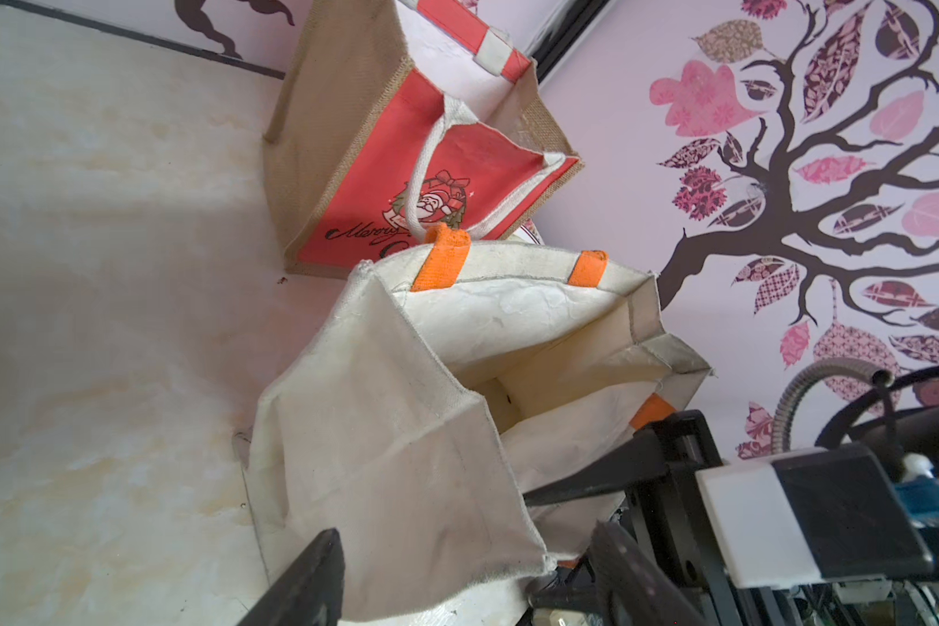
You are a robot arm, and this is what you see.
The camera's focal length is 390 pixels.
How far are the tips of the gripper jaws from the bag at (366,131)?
About 29.7 centimeters.
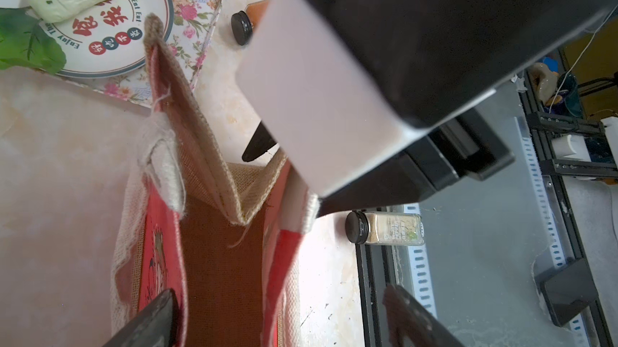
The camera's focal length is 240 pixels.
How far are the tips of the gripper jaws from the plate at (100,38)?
About 37.4 centimeters.
